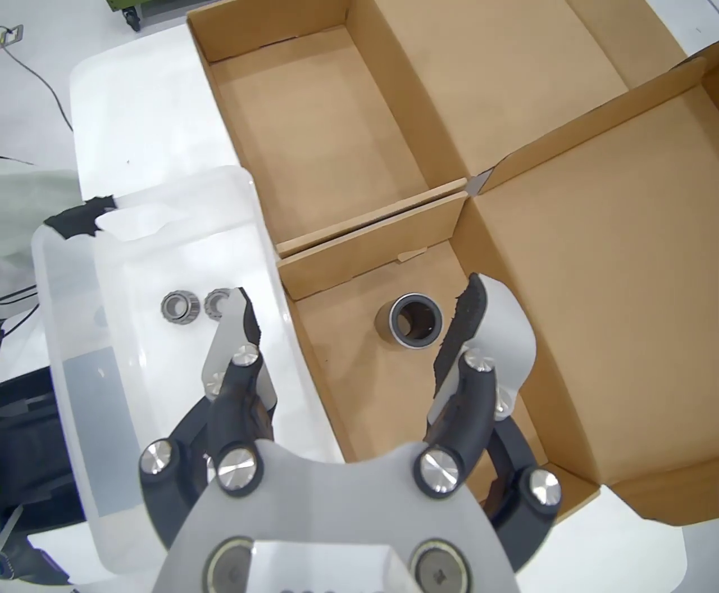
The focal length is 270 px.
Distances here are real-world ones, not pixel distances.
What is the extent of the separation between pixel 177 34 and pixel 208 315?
16.06 inches

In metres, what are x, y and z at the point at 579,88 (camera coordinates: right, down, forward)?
(0.237, -0.205, 0.252)

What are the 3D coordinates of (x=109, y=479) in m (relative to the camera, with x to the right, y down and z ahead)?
(-0.269, 0.216, 0.275)

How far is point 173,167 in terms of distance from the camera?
12.82 inches

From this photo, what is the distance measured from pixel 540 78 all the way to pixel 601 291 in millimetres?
226

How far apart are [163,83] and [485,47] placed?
407mm

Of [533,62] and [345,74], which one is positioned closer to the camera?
[533,62]

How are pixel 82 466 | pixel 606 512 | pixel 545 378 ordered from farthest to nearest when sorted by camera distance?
1. pixel 606 512
2. pixel 545 378
3. pixel 82 466

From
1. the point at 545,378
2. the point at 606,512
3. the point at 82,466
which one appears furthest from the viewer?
the point at 606,512

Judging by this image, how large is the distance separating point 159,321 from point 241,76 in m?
0.327

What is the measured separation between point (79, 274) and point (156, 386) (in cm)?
49.7

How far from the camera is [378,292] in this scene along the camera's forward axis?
0.311 metres

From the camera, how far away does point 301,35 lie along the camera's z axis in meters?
0.348

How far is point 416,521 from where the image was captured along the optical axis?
1.98 inches

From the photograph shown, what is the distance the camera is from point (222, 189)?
0.246 meters

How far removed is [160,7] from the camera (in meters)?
1.007

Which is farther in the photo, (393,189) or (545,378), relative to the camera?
(393,189)

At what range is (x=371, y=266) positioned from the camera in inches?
11.91

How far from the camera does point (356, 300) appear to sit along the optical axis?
0.309m

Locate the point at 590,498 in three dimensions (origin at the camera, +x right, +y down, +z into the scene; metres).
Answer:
(0.226, 0.200, 0.226)

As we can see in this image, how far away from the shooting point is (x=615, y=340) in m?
0.216

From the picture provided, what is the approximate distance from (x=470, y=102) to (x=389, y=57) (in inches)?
4.56

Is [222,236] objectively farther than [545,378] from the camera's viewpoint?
Yes
